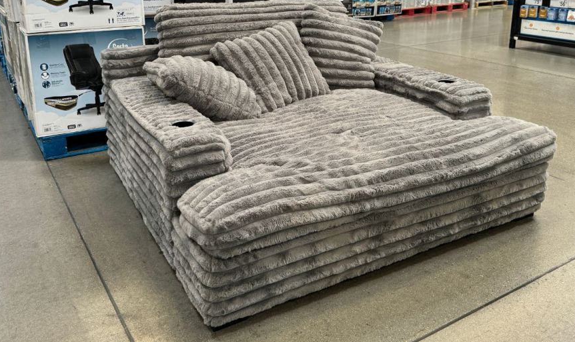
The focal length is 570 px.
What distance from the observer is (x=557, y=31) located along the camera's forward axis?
658cm

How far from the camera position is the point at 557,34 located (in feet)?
21.6

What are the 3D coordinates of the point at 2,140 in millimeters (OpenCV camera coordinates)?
(-1801, -194, 3612)

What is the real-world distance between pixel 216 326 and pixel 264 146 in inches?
29.4

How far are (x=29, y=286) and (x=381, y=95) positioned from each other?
1859 mm

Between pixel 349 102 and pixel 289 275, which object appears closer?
pixel 289 275

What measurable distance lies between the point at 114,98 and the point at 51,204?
0.59 metres

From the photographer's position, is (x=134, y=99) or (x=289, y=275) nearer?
(x=289, y=275)

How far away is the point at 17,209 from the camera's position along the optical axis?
268 centimetres

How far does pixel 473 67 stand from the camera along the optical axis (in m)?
5.78

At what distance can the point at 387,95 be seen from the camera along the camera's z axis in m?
2.98

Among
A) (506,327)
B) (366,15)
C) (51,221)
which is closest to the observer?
(506,327)

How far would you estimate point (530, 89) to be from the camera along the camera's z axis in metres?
4.89

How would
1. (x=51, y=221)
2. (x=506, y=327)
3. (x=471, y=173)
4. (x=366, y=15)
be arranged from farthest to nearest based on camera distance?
1. (x=366, y=15)
2. (x=51, y=221)
3. (x=471, y=173)
4. (x=506, y=327)

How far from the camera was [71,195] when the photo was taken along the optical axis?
2.83 metres

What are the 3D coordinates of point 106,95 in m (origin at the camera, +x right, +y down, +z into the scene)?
(-0.92, -0.39, 2.91)

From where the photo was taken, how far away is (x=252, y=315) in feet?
6.12

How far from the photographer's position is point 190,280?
1869mm

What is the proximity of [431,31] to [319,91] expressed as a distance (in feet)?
19.1

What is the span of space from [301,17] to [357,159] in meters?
1.31

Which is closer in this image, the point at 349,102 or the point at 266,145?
the point at 266,145

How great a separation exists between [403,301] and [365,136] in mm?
698

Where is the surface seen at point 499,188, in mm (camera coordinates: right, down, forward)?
(862, 71, 2313)
